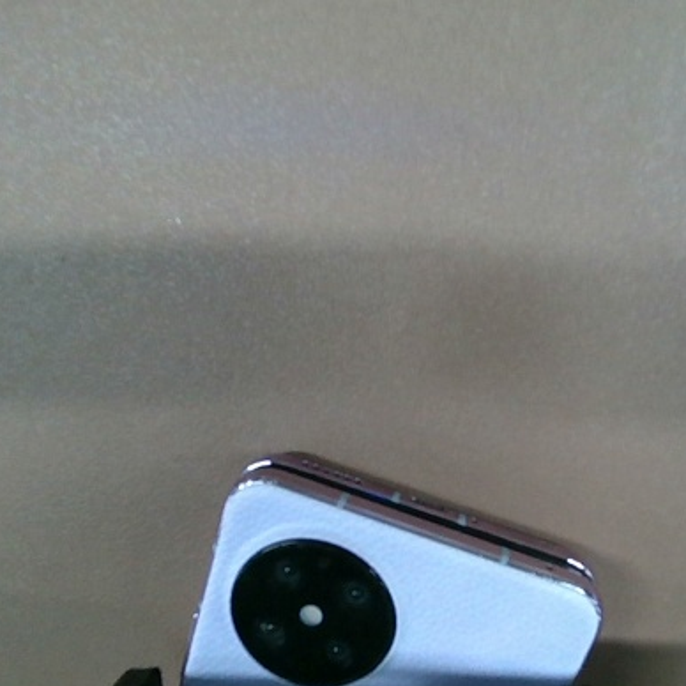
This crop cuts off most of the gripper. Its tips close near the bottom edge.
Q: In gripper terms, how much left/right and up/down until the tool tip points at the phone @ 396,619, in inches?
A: right: 0.3 inches and up: 1.0 inches
